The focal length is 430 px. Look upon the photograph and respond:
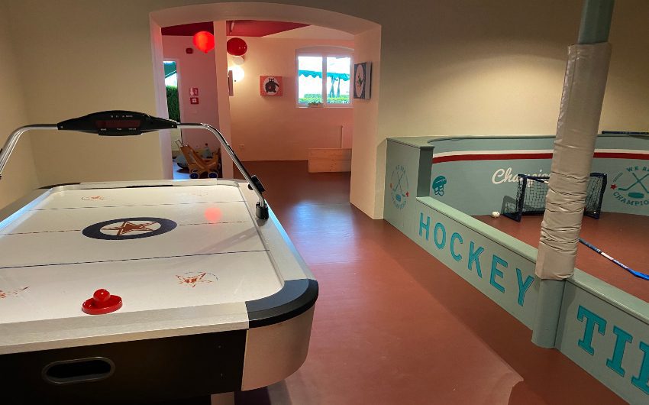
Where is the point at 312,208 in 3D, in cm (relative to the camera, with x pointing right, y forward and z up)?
(-16, 572, -8)

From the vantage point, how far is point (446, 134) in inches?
208

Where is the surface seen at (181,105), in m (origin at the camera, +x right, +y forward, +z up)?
(-3.25, 9.74, 2.19)

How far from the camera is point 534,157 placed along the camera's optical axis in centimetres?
547

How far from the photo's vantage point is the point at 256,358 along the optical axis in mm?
1299

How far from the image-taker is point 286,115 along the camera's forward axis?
9641 millimetres

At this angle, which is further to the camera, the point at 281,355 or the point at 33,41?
the point at 33,41

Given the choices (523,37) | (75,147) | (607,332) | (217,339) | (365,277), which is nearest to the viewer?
(217,339)

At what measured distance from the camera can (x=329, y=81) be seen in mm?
10016

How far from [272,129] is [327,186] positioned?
3.15 metres

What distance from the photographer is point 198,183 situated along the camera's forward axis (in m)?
3.20

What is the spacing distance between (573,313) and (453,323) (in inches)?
28.6

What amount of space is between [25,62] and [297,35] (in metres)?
6.22

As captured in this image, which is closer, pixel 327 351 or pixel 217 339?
pixel 217 339

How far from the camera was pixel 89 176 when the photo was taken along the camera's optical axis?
4.33 metres

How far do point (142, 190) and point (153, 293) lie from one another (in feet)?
5.66

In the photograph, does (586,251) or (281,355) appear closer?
(281,355)

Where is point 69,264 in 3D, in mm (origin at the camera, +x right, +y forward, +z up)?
(-982, 1649, -239)

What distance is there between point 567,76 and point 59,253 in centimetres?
263

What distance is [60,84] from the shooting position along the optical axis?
4102 mm

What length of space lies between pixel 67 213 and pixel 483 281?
9.25ft

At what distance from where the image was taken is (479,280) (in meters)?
3.30

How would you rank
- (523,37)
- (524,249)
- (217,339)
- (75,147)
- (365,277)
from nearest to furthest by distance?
1. (217,339)
2. (524,249)
3. (365,277)
4. (75,147)
5. (523,37)
